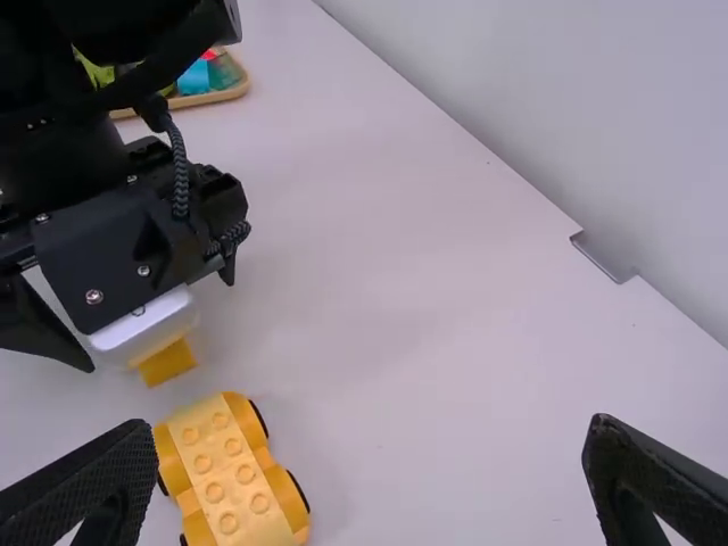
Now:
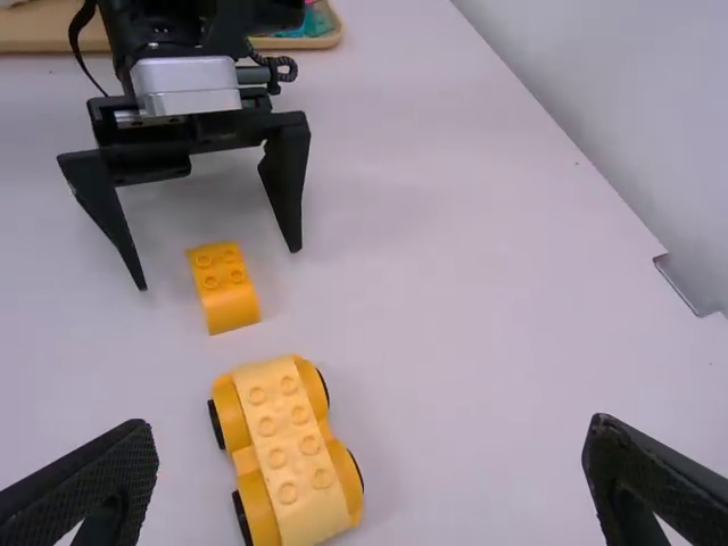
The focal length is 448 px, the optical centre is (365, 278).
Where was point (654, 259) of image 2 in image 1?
[571, 238]
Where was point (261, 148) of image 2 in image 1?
hidden
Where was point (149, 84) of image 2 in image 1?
moved
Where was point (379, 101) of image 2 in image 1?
[292, 139]
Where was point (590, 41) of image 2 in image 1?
[479, 52]
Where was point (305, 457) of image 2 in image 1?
[242, 486]
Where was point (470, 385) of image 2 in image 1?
[408, 388]
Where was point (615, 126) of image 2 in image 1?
[517, 124]
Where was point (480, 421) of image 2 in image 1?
[421, 421]
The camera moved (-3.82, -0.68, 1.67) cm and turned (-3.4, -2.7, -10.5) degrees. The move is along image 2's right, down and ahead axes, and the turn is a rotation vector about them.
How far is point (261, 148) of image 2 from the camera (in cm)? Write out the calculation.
In image 1: hidden, so can't triangulate
Depth ≈ 36.9 cm
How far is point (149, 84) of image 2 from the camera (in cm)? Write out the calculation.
In image 1: it moved, so can't triangulate
Depth ≈ 18.7 cm
